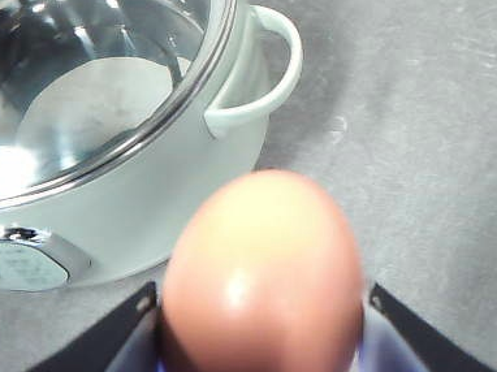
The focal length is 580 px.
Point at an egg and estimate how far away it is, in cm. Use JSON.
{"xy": [263, 294], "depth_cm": 10.5}
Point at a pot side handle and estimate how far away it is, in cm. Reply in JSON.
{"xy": [277, 22], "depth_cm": 30.9}
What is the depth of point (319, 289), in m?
0.108
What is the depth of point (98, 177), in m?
0.267
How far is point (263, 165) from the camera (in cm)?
41.0
